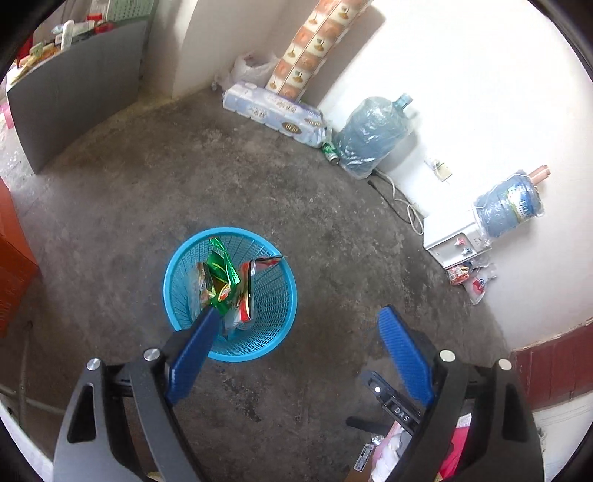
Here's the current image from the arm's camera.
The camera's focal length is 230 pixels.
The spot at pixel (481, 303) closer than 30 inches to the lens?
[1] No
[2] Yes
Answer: 1
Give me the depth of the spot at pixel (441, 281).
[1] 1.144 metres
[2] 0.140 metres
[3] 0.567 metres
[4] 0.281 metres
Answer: 1
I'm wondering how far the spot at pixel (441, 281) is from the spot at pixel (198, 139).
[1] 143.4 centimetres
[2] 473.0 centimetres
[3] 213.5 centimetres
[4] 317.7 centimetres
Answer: 1
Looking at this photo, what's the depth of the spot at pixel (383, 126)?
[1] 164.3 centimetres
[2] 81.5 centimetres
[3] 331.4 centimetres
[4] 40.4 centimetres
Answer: 2
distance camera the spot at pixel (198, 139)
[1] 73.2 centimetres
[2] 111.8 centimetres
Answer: 1
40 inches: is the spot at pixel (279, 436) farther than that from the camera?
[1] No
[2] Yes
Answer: 1
